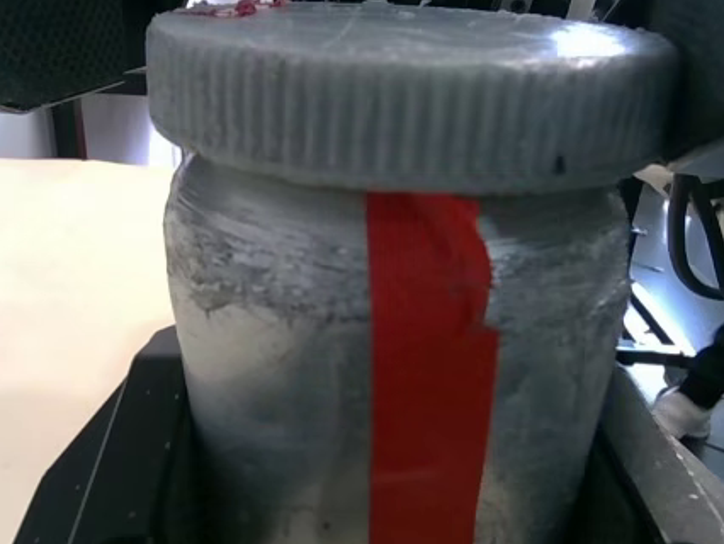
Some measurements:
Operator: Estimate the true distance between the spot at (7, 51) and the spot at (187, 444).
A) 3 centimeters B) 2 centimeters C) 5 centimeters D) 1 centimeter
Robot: C
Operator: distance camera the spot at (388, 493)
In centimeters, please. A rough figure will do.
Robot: 6 centimeters
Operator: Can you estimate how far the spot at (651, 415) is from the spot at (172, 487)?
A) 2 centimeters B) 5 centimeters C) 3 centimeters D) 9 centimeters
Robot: B
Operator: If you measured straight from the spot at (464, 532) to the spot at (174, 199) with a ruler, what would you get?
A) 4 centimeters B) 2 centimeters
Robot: A
